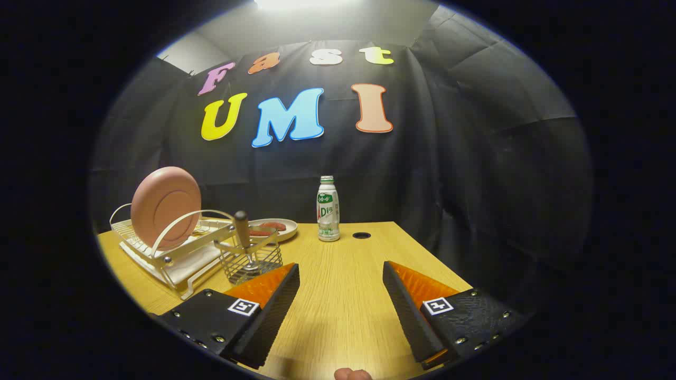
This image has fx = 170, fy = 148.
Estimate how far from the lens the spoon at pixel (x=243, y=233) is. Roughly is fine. Its depth is about 0.18m.
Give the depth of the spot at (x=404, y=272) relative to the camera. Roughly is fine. 0.12m from the camera.
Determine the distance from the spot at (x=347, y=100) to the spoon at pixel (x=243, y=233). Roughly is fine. Somewhere around 0.71m.
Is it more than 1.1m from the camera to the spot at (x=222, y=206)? no
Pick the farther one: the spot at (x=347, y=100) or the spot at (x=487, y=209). I think the spot at (x=347, y=100).
